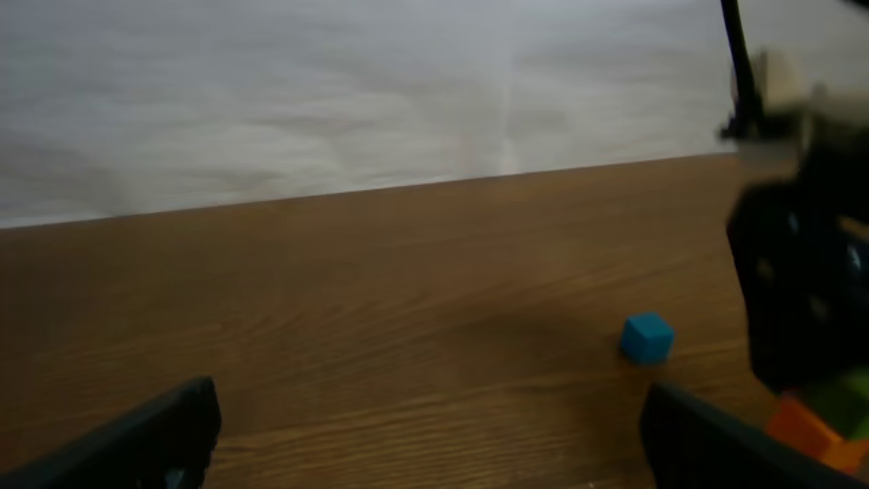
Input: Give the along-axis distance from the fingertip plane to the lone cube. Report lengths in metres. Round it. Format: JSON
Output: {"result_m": 0.20}
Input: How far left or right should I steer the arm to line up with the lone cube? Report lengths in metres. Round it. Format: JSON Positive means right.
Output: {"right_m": 0.15}
